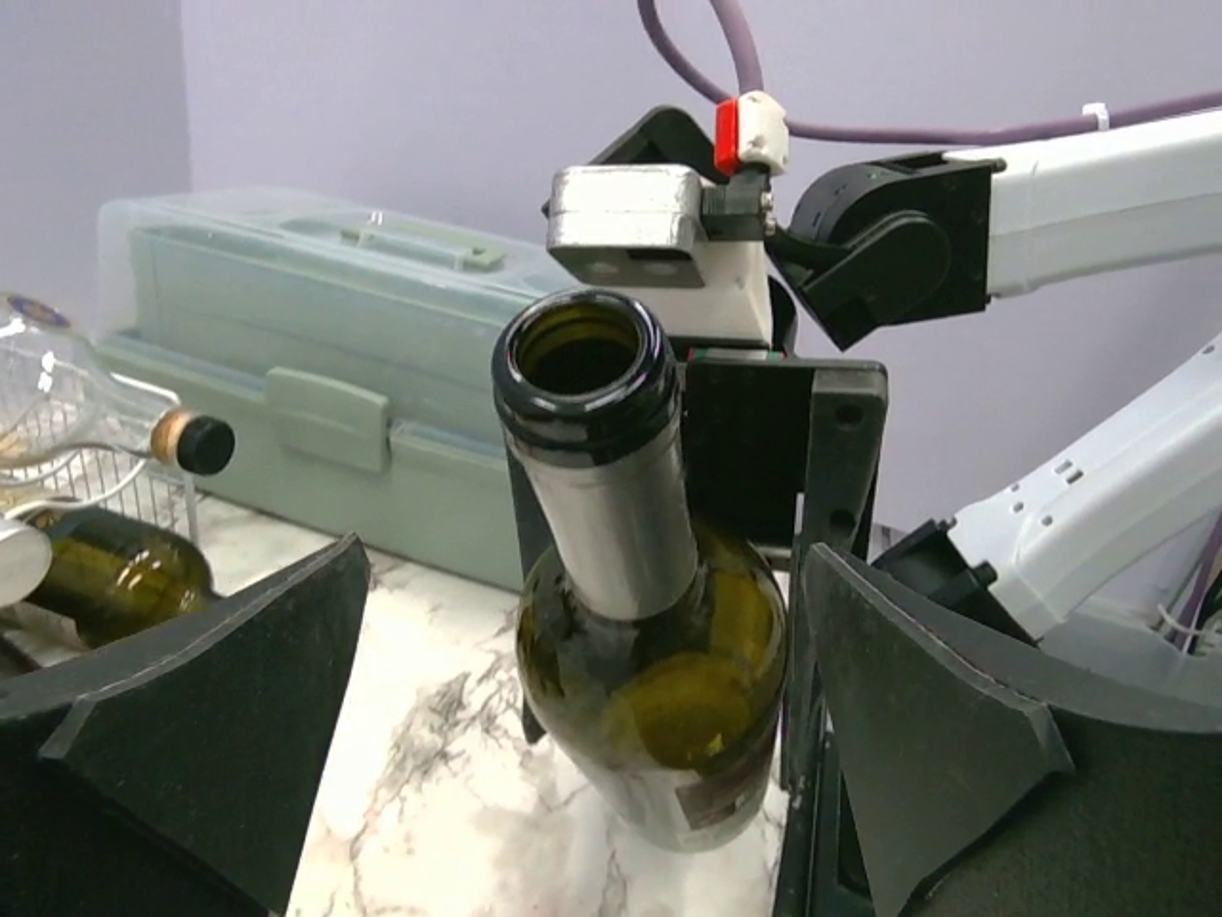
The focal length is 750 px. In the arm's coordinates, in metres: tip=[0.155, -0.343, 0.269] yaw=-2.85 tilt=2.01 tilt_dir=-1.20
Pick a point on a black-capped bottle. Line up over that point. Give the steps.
Black-capped bottle: pixel (652, 619)
Where the gripper would land: (582, 567)
Error right in the picture ≈ 0.017 m
Error up in the picture ≈ 0.005 m, after correcting for the viewing angle (in raw pixels, the point is below the landing spot)
Picture right, in the arm's axes = (cos(yaw), sin(yaw)) = (cos(-2.85), sin(-2.85)) = (-0.958, -0.287)
Picture up, in the arm's axes = (-sin(yaw), cos(yaw)) = (0.287, -0.958)
Move = error right * picture right + error up * picture up = 0.017 * (-0.958, -0.287) + 0.005 * (0.287, -0.958) = (-0.015, -0.010) m
Goal = tip + move = (0.155, -0.343) + (-0.015, -0.010) = (0.140, -0.353) m
Distance to move = sqrt((-0.015)^2 + (-0.010)^2) = 0.018 m
Already lined up (within 0.02 m)? 0.018 < 0.02, so yes
